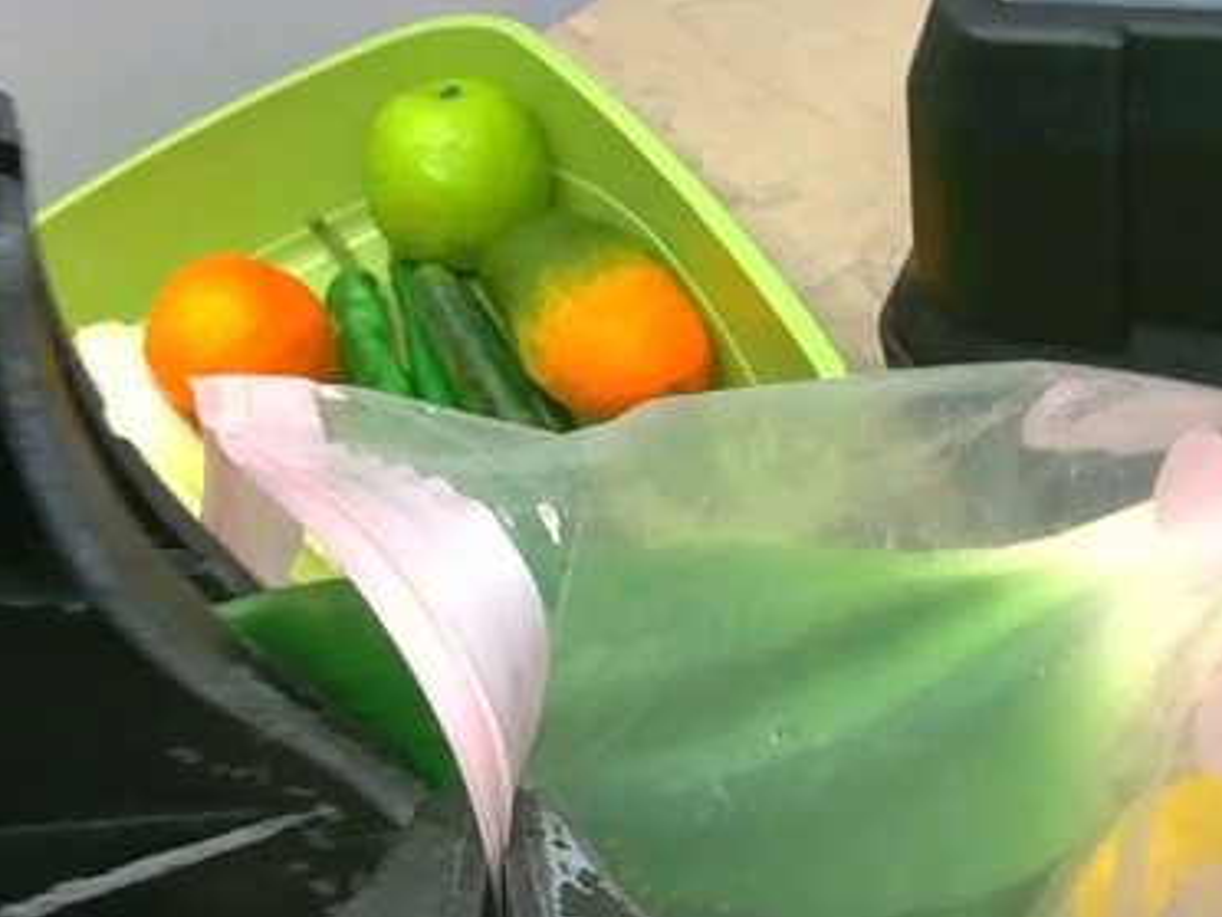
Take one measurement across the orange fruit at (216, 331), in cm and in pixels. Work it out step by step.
Real size ≈ 6.8 cm
Edge pixels: (146, 349), (319, 306)
Size in pixels = sqrt((319 - 146)^2 + (349 - 306)^2) = 178 px
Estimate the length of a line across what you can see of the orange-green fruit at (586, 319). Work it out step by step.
Real size ≈ 6.2 cm
Edge pixels: (520, 353), (673, 276)
Size in pixels = sqrt((673 - 520)^2 + (353 - 276)^2) = 171 px
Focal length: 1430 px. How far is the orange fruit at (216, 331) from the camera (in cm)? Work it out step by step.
Depth = focal length * real size / size in pixels = 1430 * 6.8 / 178 = 54.6 cm
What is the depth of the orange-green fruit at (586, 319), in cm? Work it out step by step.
Depth = focal length * real size / size in pixels = 1430 * 6.2 / 171 = 51.8 cm
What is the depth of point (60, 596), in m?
0.138
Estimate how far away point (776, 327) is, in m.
0.448
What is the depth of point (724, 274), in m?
0.483
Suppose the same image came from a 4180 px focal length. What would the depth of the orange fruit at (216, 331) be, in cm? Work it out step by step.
Depth = focal length * real size / size in pixels = 4180 * 6.8 / 178 = 159.7 cm
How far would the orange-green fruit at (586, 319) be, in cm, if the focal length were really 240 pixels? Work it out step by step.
Depth = focal length * real size / size in pixels = 240 * 6.2 / 171 = 8.7 cm
